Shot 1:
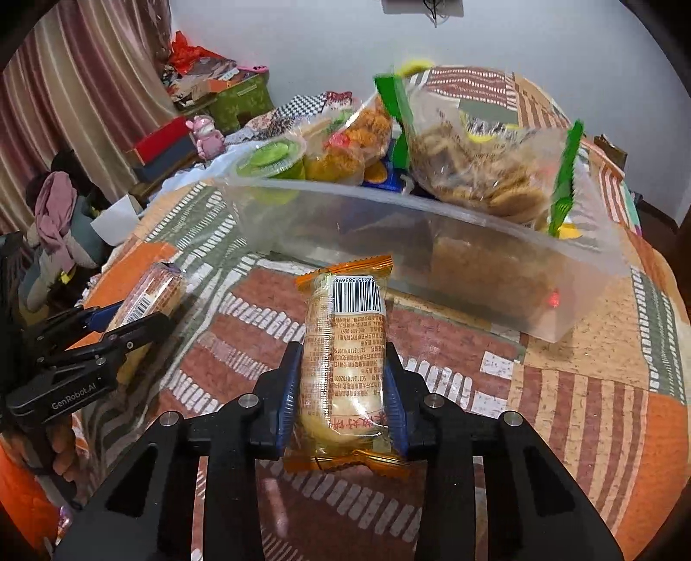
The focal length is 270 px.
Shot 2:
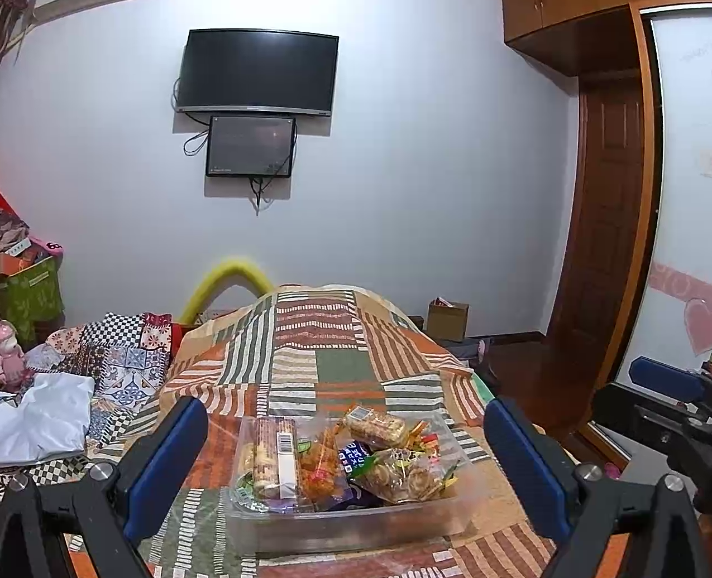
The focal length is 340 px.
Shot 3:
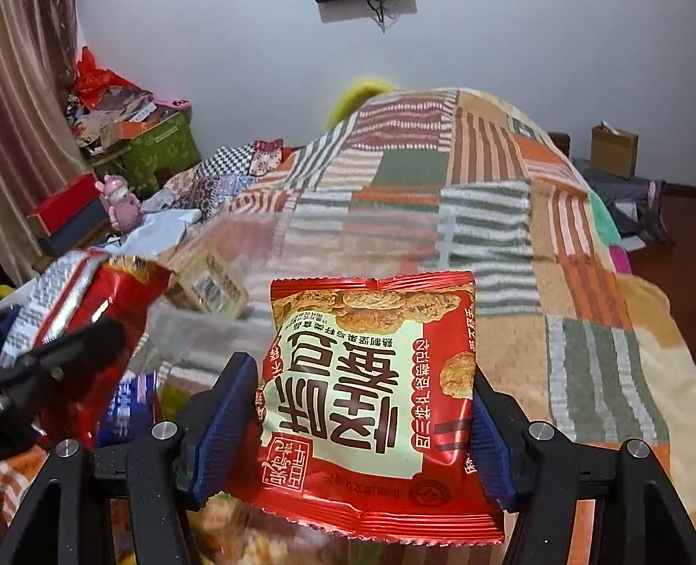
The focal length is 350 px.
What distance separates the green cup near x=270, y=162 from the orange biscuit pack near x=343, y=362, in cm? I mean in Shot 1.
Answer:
~13.7 centimetres
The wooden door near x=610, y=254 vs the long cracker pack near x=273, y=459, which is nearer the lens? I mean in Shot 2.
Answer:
the long cracker pack
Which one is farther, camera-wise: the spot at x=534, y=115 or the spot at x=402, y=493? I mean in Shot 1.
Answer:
the spot at x=534, y=115
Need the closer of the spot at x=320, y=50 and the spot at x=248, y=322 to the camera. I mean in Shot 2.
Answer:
the spot at x=248, y=322
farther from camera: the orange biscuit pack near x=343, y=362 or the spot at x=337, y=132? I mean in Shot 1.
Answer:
the spot at x=337, y=132
